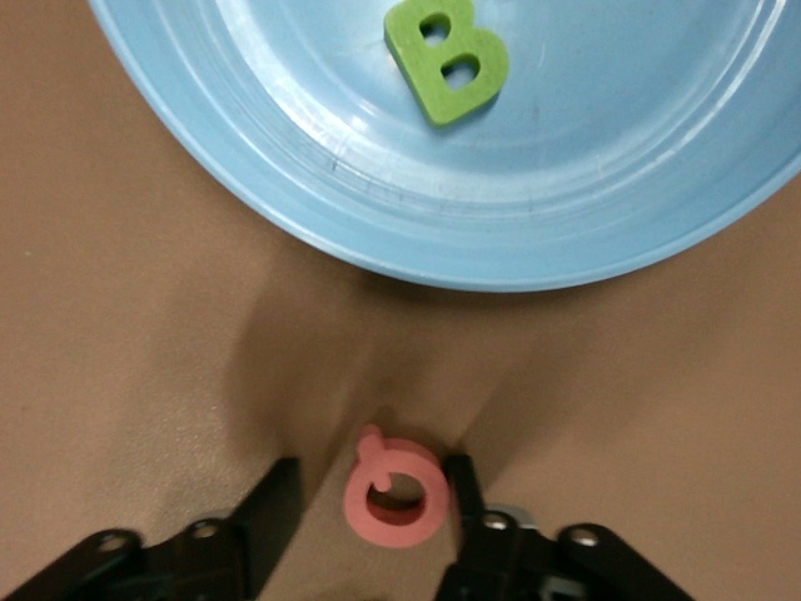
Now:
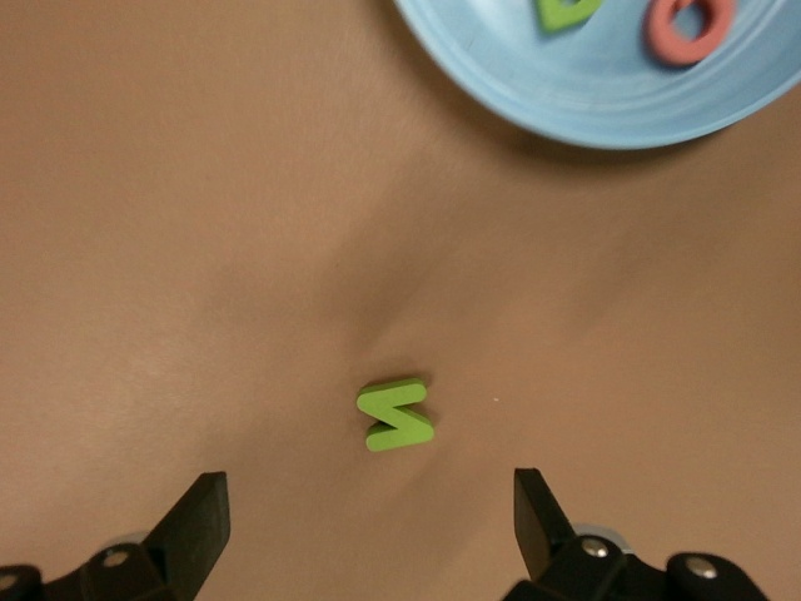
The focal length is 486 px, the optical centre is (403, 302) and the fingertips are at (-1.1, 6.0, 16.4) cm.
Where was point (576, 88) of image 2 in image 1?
[502, 192]
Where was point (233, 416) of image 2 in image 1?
out of view
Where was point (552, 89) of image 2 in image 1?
[467, 201]
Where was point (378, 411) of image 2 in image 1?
out of view
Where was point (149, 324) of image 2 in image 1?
out of view
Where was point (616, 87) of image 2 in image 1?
[561, 178]
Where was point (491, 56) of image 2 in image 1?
[367, 177]
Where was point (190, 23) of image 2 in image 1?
out of view
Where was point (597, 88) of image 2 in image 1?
[533, 185]
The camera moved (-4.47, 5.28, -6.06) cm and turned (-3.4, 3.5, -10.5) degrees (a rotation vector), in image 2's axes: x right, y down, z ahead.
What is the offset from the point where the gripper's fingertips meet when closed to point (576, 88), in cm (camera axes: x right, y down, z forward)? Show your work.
Match in image 1: (502, 192)
Lens distortion: small
With the camera's turn undone = (502, 192) rotated by (3.4, -3.5, 10.5) degrees = (494, 180)
Disparity in y = 180 - 88 = 92 px
Pixels from centre = 180 - 302 = -122 px
Depth = (focal length * move down - pixels from centre * move ahead) / disparity = (486 * 5.28 - (-122) * (-6.06)) / 92 = (2566.08 - 739.32) / 92 = 1826.76 / 92 = 19.9 cm
Right of the camera: about 7.2 cm
Down from the camera: about -8.9 cm
From the fingertips = (right, down, depth) - fingertips = (7.2, -8.9, 19.9) - (-1.1, 6.0, 16.4) = (8.3, -14.9, 3.5) cm
Between the fingers? no
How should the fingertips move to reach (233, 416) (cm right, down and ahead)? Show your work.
Match in image 1: out of view, so can't triangulate
Depth: about 22.6 cm
Right of the camera = (x - centre x) * depth / focal length = (233 - 403) * 22.6 / 486 = -7.9 cm
Down from the camera = (y - centre y) * depth / focal length = (416 - 302) * 22.6 / 486 = 5.3 cm
From the fingertips = (right, down, depth) - fingertips = (-7.9, 5.3, 22.6) - (-1.1, 6.0, 16.4) = (-6.8, -0.7, 6.2) cm
Between the fingers? no
